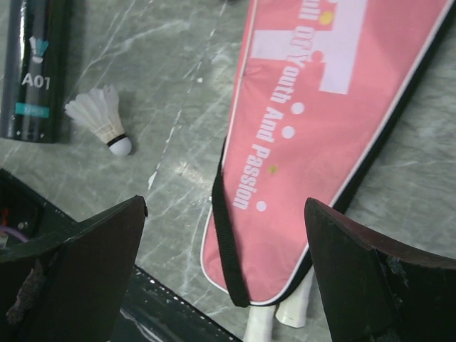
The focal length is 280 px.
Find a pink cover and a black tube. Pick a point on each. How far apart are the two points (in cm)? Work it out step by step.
Pink cover: at (326, 67), depth ≈ 25.8 cm
Black tube: at (33, 82), depth ≈ 35.8 cm
Offset across the image ≈ 34.5 cm
Depth offset = 35.8 − 25.8 = 10.0 cm
Total distance = √(offset across the image² + depth offset²) = √(34.5² + 10.0²) = 35.9 cm
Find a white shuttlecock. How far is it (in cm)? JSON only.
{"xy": [94, 110], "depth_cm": 33.1}
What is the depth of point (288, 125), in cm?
26.5
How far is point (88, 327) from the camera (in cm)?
9.4
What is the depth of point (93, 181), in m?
0.40
